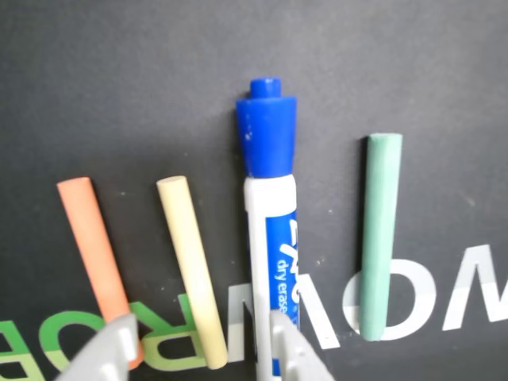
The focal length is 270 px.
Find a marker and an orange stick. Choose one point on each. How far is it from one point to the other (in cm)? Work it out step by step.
Marker: pixel (267, 114), depth ≈ 7.4 cm
Orange stick: pixel (76, 190), depth ≈ 9.1 cm
Difference across the image ≈ 6.5 cm
Depth difference = 9.1 − 7.4 = 1.7 cm
Straight-line distance = √(difference across the image² + depth difference²) = √(6.5² + 1.7²) = 6.7 cm
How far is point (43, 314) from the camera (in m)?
0.116
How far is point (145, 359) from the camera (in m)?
0.124
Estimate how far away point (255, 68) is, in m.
0.087
